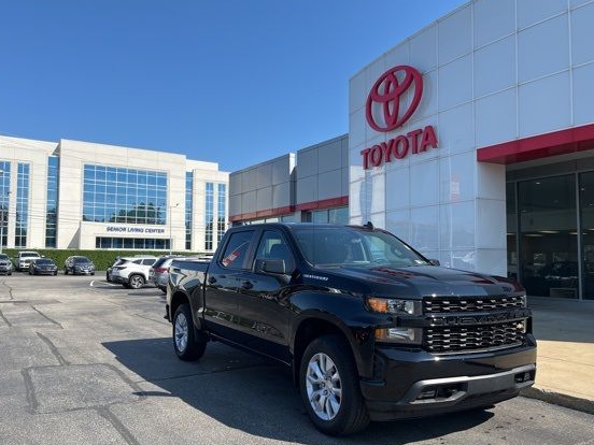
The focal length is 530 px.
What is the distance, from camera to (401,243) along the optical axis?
6.48m

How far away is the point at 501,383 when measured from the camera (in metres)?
4.38

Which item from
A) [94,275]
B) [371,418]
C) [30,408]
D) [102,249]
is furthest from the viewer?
[102,249]

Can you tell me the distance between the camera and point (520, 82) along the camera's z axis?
12.6 metres

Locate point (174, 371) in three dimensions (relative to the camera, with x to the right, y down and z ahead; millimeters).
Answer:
(-1648, 2012, 7095)

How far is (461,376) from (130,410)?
3.26 metres

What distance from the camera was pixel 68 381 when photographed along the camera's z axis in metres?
6.49

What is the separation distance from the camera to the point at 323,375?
4.68m

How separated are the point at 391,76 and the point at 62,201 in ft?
206

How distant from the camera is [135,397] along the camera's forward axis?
579 cm

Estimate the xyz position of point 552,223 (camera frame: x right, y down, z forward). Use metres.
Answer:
(7.60, 0.02, 15.64)

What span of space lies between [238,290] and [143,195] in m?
73.3

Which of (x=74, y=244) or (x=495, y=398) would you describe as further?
(x=74, y=244)

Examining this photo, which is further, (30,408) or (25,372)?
(25,372)

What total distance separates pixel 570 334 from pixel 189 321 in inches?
270

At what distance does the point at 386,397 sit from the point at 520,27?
11.5m

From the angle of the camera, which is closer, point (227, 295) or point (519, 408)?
point (519, 408)

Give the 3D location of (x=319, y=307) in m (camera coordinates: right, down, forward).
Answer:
(0.20, 0.77, 4.74)

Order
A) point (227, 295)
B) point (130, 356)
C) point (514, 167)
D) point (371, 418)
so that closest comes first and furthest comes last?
point (371, 418) < point (227, 295) < point (130, 356) < point (514, 167)

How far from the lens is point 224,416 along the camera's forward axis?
5.12 m

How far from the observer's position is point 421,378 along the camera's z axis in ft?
13.3

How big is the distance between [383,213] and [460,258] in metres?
3.75

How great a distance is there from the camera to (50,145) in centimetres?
7386
